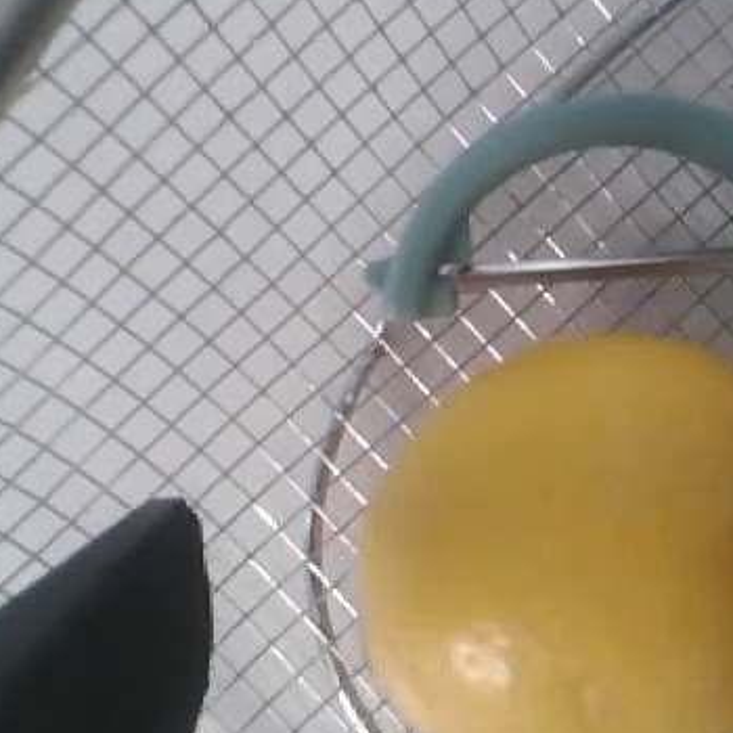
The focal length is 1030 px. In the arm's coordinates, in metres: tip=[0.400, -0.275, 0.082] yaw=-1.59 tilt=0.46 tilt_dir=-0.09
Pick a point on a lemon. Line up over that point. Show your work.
Lemon: pixel (595, 562)
Going straight down, the gripper lands at: (532, 569)
Error right in the picture: about 0.007 m
Error up in the picture: about 0.002 m
Picture right, in the arm's axes = (cos(yaw), sin(yaw)) = (cos(-1.59), sin(-1.59)) = (-0.019, -1.000)
Picture up, in the arm's axes = (-sin(yaw), cos(yaw)) = (1.000, -0.019)
Move = error right * picture right + error up * picture up = 0.007 * (-0.019, -1.000) + 0.002 * (1.000, -0.019) = (0.002, -0.007) m
Goal = tip + move = (0.400, -0.275) + (0.002, -0.007) = (0.402, -0.282) m
Distance to move = sqrt(0.002^2 + (-0.007)^2) = 0.007 m
Lined up before moving (within 0.02 m)? 0.007 < 0.02, so yes
